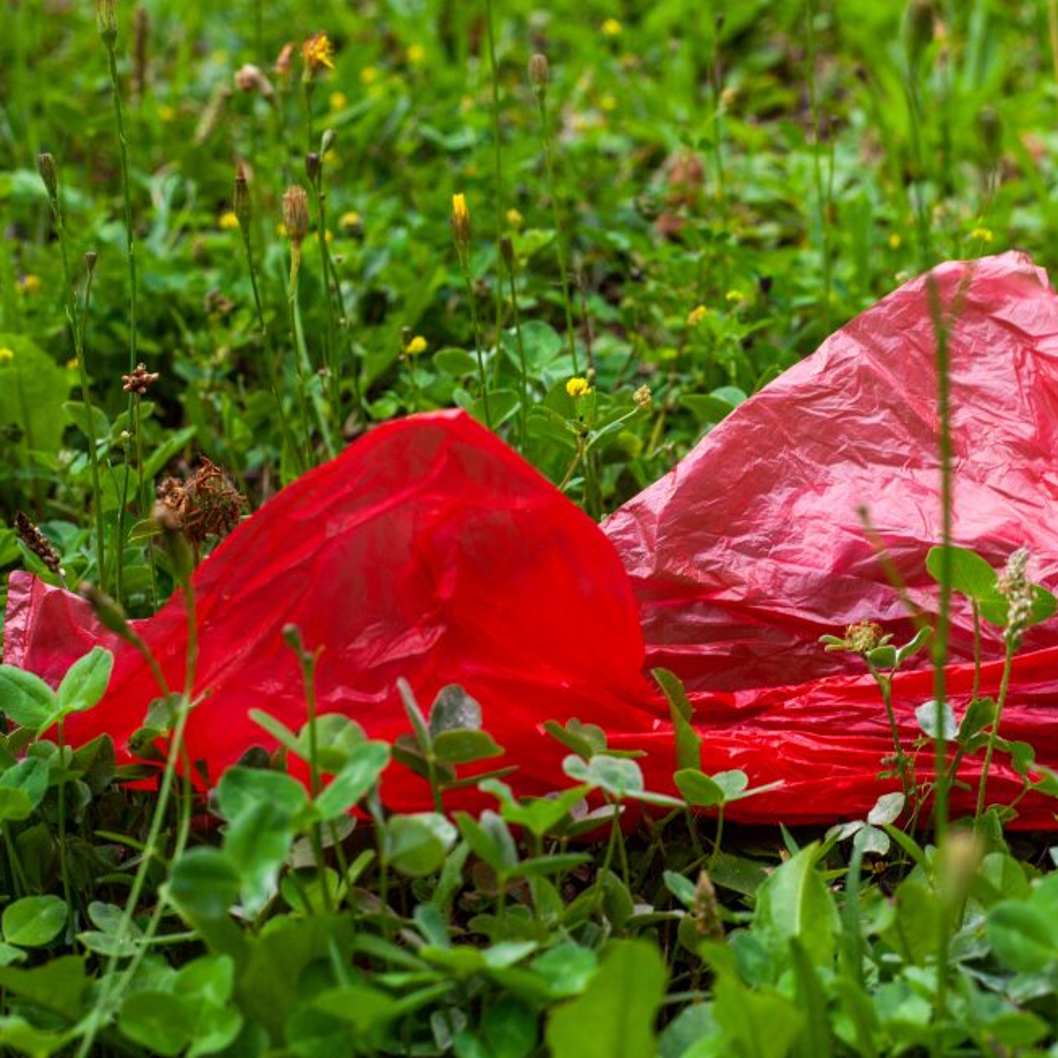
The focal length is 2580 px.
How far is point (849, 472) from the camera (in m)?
0.775
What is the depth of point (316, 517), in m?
0.692
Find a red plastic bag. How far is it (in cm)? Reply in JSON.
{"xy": [772, 580], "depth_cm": 75.5}
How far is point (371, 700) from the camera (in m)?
0.687
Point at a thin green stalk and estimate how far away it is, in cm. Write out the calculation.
Location: (132, 321)
Edge pixels: (107, 33), (122, 605)
Size in the image = √((122 − 107)² + (605 − 33)²) = 572 px
Physical size ≈ 17.0 cm
Distance = focal length × physical size / size in the image = 2580 × 17.0 / 572 = 76.7 cm
